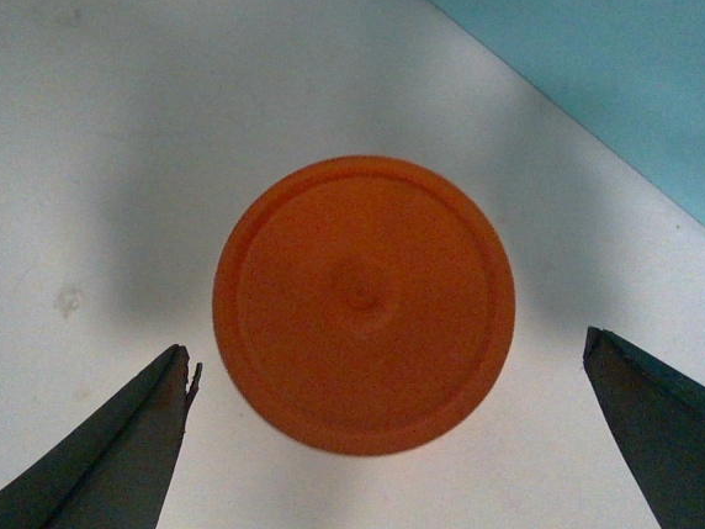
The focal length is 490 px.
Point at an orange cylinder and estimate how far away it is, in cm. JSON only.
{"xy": [365, 302], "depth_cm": 7.4}
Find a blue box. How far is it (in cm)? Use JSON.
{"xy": [598, 36], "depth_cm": 12.8}
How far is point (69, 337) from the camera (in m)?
0.155
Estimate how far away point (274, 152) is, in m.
0.167
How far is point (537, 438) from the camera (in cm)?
13.9
